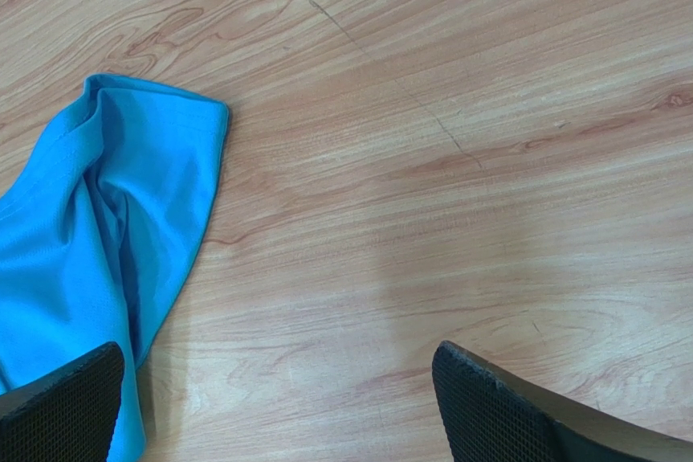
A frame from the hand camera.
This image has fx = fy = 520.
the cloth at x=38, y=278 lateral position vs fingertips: Left by 150mm
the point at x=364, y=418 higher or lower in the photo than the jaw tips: Lower
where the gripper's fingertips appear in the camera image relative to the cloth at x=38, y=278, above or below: Below
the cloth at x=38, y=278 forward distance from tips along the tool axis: 123mm
